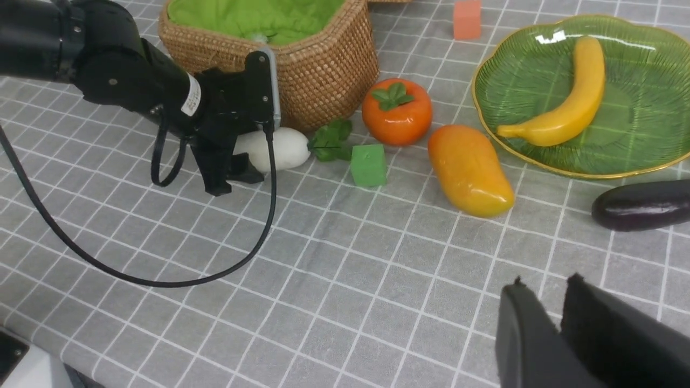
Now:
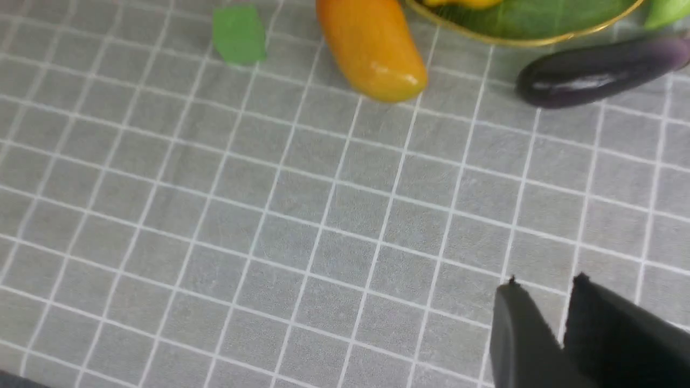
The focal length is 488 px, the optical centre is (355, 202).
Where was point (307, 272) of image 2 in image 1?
[406, 350]
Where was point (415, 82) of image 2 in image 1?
[504, 200]
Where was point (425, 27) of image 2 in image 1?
[514, 167]
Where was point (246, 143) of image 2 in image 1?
[365, 243]
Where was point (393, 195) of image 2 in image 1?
[484, 292]
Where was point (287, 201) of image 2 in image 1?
[394, 290]
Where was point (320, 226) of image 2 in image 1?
[420, 312]
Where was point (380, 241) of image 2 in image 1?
[472, 329]
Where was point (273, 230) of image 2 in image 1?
[380, 312]
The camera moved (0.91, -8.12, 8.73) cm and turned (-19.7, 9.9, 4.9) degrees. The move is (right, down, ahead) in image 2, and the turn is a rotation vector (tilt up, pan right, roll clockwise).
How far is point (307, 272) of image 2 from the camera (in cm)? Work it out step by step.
In image 1: (406, 350)
Lens distortion: small
Without the rotation = (406, 350) rotated by (19.7, -9.9, -4.9) degrees = (325, 176)
Shift in y = 176 - 272 = -96 px
Pixels from centre = 176 - 202 = -26 px
Depth = (focal length * move down - pixels from centre * move ahead) / shift = (488 * (-8.12) - (-26) * 8.73) / (-96) = (-3962.56 - (-226.98)) / (-96) = -3735.58 / (-96) = 38.9 cm
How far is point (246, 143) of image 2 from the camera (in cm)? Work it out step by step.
In image 1: (365, 243)
Lens distortion: small
Without the rotation = (365, 243) rotated by (19.7, -9.9, -4.9) degrees = (274, 74)
Shift in y = 74 - 143 = -69 px
Pixels from centre = 74 - 202 = -128 px
Depth = (focal length * move down - pixels from centre * move ahead) / shift = (488 * (-8.12) - (-128) * 8.73) / (-69) = (-3962.56 - (-1117.44)) / (-69) = -2845.12 / (-69) = 41.2 cm
